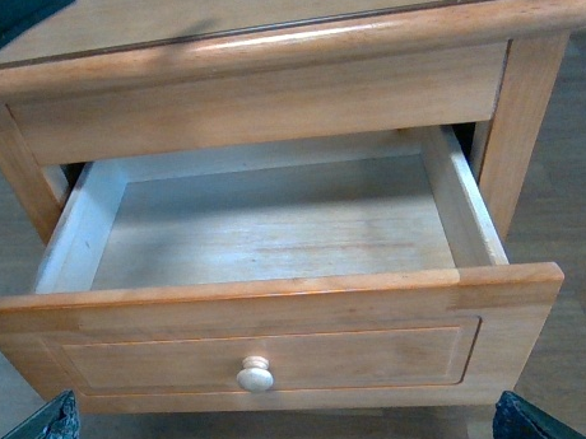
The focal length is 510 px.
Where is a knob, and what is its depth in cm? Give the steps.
Location: (255, 378)
Edges: (255, 356), (255, 391)
Size in pixels = 391 - 356 = 35 px
Real size ~ 2.3 cm
Depth = focal length * real size / size in pixels = 510 * 2.3 / 35 = 33.5 cm
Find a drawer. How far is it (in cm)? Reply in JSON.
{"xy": [178, 299], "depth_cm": 30.8}
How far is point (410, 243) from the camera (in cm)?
45.6
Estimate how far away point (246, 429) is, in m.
0.679
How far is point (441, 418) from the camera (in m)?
0.648
